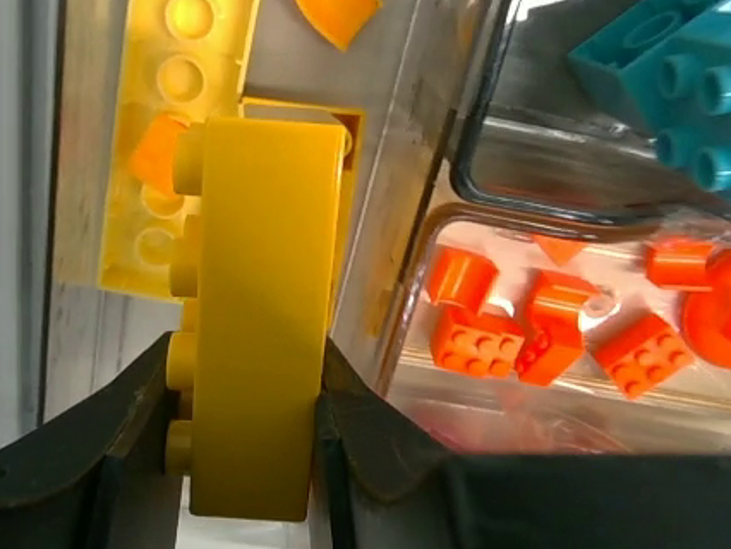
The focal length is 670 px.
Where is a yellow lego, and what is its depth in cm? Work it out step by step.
Pixel: (256, 253)
Endpoints: (225, 515), (265, 121)
Span in the image = √((265 − 225)² + (515 − 121)²) = 396 px
True span ≈ 5.9 cm
Depth = focal length × true span ÷ span in the image = 670 × 5.9 ÷ 396 = 10.0 cm
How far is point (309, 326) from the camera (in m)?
0.096
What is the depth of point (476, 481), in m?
0.033
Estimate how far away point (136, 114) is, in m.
0.173
